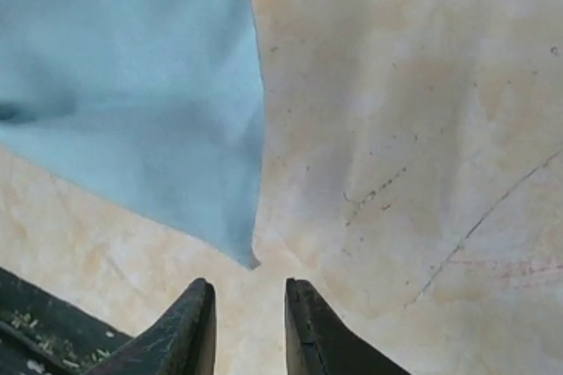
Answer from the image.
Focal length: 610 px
The lateral correction needed for the small light-blue cloth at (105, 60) is to the left.
The camera depth at the small light-blue cloth is 5.6 inches.
